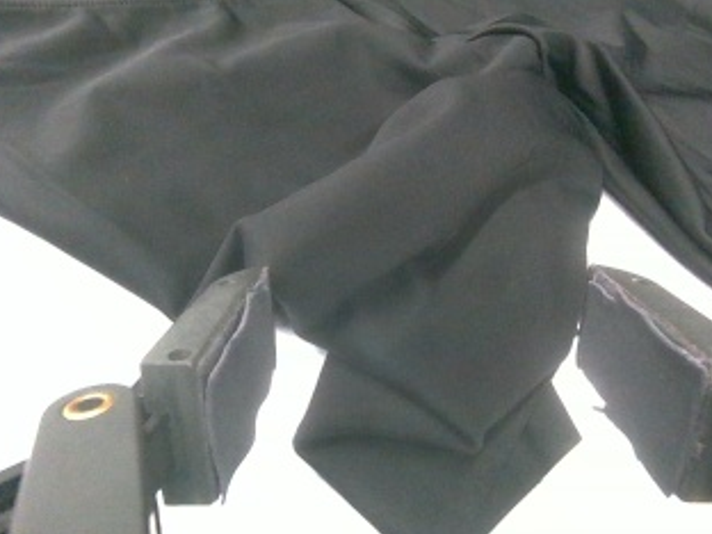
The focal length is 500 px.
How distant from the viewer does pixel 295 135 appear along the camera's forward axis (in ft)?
0.673

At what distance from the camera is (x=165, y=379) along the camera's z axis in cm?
6.9

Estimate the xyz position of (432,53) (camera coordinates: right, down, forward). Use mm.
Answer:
(36, -99, 229)

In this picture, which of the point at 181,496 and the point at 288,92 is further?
the point at 288,92

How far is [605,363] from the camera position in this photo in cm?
8.9

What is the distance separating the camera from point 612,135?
223 mm

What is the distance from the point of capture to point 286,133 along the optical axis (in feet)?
0.672

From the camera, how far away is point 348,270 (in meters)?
0.161

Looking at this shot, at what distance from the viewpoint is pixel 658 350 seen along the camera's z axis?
75mm

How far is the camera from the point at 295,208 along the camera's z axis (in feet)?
0.544

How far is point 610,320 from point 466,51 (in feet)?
0.593

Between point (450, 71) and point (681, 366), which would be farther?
point (450, 71)

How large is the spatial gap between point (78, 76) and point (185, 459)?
19.0cm

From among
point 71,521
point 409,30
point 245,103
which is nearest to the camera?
point 71,521

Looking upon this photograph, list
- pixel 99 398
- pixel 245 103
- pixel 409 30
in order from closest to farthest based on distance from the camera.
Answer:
pixel 99 398 < pixel 245 103 < pixel 409 30

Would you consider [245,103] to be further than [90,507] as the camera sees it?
Yes

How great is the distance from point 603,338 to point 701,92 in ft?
0.726

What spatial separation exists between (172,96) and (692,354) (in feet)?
0.640

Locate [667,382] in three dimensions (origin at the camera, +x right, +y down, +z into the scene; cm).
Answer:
(4.7, 1.8, 7.3)

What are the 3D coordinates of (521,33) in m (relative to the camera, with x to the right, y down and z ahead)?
(0.081, -0.114, 0.238)

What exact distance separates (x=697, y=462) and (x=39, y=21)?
0.273m

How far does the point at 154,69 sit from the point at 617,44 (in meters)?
0.227

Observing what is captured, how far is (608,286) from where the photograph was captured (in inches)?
3.50
